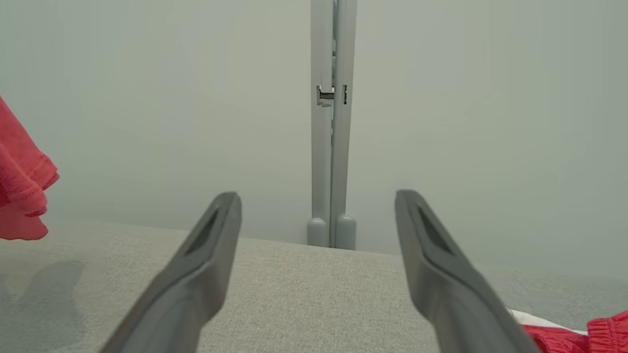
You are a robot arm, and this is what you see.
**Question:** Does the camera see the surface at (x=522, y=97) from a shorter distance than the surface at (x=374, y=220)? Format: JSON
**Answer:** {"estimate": true}

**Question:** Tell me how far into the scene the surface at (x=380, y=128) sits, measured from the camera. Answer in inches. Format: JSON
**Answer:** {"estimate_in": 27.2}

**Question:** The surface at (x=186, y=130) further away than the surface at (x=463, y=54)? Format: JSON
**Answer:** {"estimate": true}

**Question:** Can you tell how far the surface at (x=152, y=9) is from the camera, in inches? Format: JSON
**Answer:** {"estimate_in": 25.8}

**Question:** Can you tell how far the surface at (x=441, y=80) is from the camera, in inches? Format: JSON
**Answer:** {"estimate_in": 25.4}

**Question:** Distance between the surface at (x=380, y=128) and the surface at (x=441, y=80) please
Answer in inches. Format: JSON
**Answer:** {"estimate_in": 5.0}

